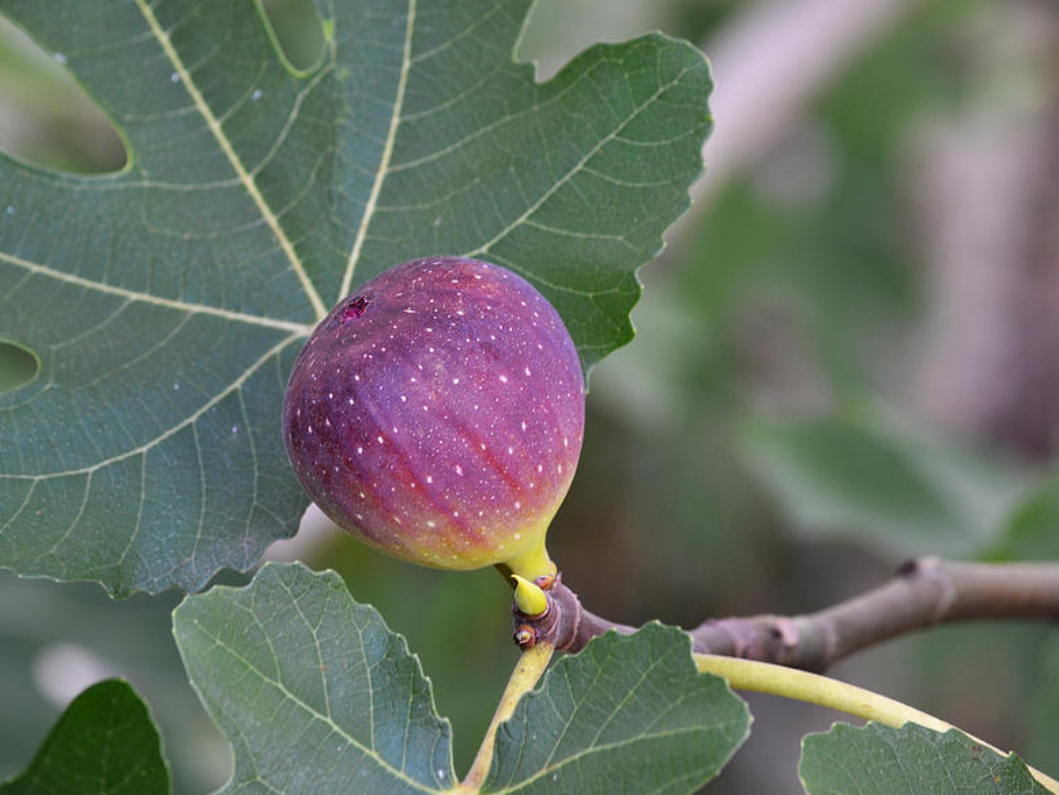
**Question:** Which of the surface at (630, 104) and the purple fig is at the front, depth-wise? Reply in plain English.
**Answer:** Comparing how far the surface at (630, 104) and the purple fig are from the camera, the nearer is the purple fig.

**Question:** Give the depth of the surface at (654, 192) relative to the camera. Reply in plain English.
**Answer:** The distance between the lens and the surface at (654, 192) is 12.3 in.

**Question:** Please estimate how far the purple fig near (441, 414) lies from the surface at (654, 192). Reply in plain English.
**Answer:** The purple fig near (441, 414) and the surface at (654, 192) sit about 2.7 in from each other.

